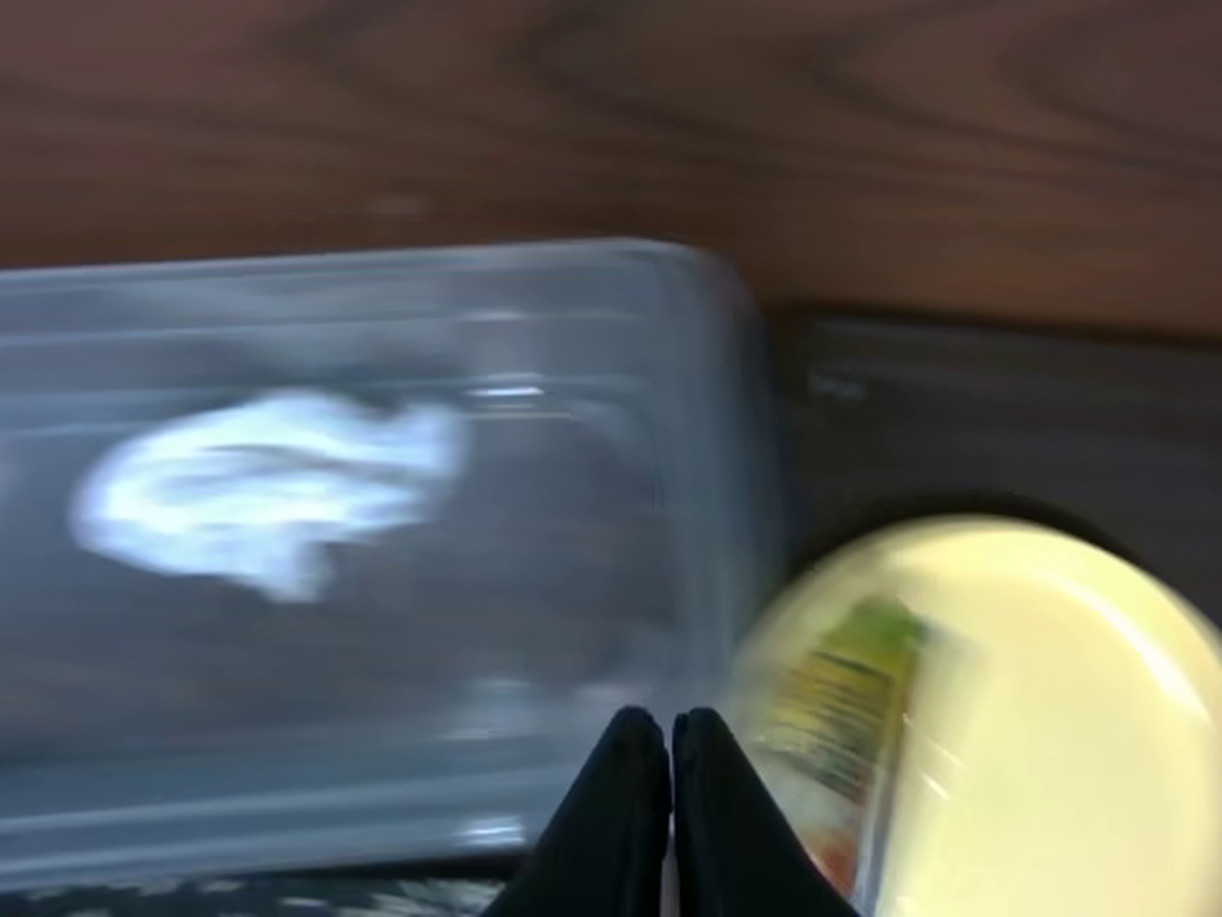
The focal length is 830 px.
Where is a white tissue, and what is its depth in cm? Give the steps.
Location: (281, 475)
Opposite edges: (256, 586), (279, 391)
Span in pixels = √((279 − 256)² + (586 − 391)²) = 196 px
Actual span ≈ 6.4 cm
Distance from the camera = focal length × actual span / span in pixels = 830 × 6.4 / 196 = 27.1 cm
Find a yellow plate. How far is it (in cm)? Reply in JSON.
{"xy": [1101, 785], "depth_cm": 27.8}
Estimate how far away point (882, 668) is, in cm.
28.1
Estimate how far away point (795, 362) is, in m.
0.303
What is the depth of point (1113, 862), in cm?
27.4
